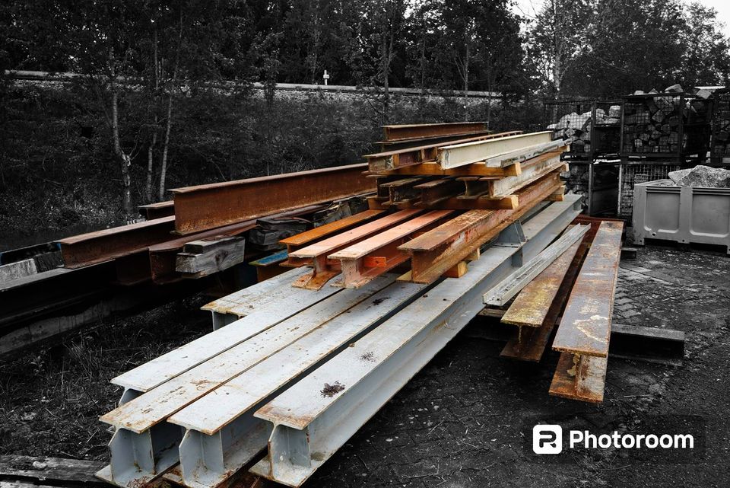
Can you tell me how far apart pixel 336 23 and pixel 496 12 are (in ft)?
26.1

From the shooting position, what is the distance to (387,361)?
9.68ft

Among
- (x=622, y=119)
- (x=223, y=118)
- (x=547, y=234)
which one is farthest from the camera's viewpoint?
(x=223, y=118)

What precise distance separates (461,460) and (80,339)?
2.97 metres

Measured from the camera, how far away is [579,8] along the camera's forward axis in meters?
21.6

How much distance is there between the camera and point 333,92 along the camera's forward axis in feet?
60.0

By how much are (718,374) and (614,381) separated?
78cm

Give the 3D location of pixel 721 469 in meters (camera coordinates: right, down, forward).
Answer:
(1.78, 1.12, 2.70)

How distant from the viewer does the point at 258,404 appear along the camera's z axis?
8.36 feet

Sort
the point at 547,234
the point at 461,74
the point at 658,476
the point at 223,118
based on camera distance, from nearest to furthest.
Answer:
the point at 658,476 → the point at 547,234 → the point at 223,118 → the point at 461,74

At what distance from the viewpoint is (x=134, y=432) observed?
234 centimetres

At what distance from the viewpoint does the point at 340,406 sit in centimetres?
260

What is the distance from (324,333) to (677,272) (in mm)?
5073

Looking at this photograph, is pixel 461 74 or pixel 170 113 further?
pixel 461 74

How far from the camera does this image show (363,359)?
2768 millimetres

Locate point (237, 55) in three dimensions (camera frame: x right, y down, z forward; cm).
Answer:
(-310, -457, 1311)

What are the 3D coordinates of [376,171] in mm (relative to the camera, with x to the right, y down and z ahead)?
(81, -531, 3963)

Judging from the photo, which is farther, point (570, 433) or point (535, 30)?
point (535, 30)

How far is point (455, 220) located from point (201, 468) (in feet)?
8.11

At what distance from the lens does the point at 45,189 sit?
11.8 metres

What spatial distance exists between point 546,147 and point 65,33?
7.48 m

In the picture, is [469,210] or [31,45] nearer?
[469,210]

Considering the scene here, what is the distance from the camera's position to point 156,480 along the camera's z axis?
7.63 feet
